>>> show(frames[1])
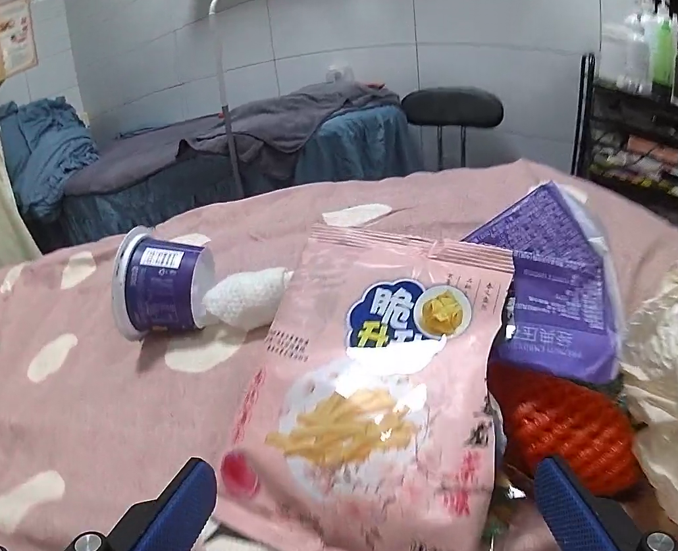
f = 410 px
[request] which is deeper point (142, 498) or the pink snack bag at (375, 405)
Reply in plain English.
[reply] Point (142, 498) is deeper.
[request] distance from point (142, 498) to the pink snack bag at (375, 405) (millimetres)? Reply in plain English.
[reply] ~150 mm
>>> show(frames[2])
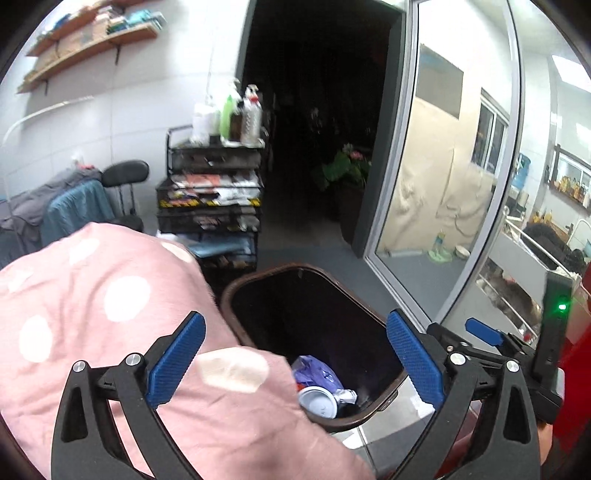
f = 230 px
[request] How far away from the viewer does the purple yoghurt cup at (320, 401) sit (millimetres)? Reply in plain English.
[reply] Roughly 388 mm.
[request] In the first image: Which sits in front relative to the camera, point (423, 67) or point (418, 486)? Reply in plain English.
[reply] Point (418, 486) is closer.
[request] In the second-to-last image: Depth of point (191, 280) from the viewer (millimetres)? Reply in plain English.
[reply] Roughly 274 mm.
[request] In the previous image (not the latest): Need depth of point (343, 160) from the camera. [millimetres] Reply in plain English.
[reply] 927 mm or so.
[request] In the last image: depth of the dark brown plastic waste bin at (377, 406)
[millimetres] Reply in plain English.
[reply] 208 mm from the camera.
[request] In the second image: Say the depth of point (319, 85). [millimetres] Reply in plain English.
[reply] 2302 mm.
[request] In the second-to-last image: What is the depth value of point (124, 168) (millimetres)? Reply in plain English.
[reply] That's 1173 mm.
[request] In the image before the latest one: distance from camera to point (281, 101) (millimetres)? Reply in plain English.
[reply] Close to 964 mm.
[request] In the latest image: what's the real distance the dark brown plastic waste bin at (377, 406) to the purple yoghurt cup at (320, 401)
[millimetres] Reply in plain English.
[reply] approx 225 mm
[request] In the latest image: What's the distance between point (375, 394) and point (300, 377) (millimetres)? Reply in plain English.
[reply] I'd say 195 mm.
